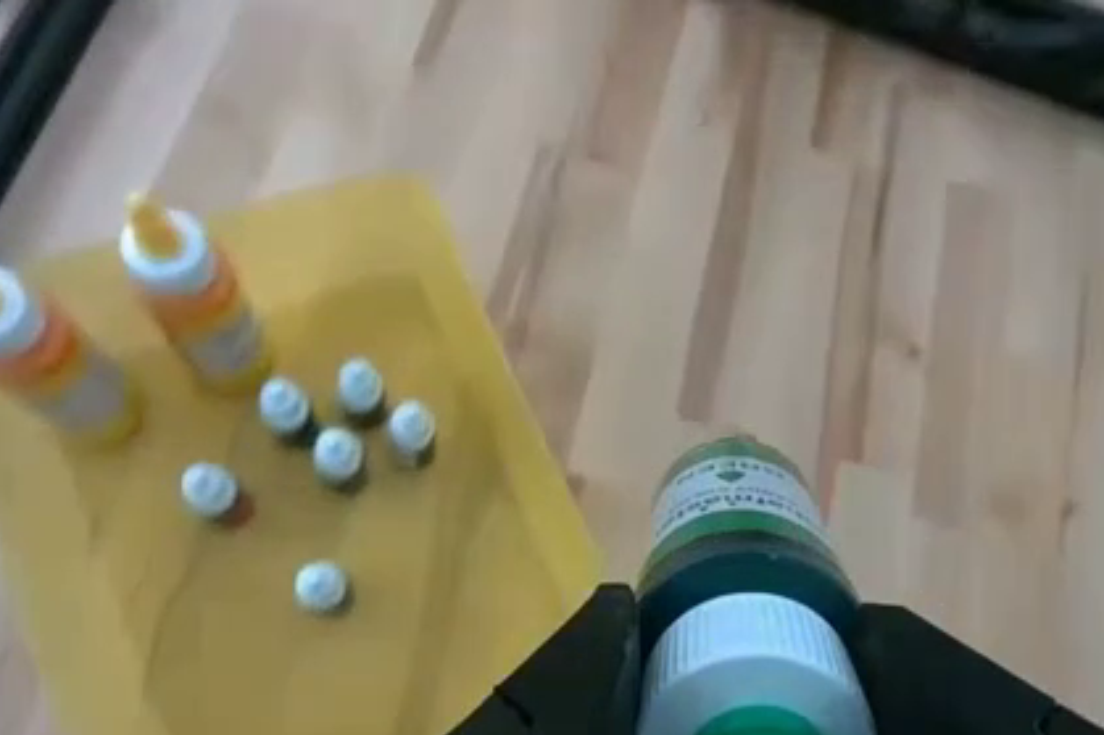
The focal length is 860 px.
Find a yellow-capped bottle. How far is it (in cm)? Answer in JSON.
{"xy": [177, 264], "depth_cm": 29.1}
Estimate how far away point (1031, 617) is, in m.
0.439
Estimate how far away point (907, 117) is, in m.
0.512
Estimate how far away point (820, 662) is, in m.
0.091
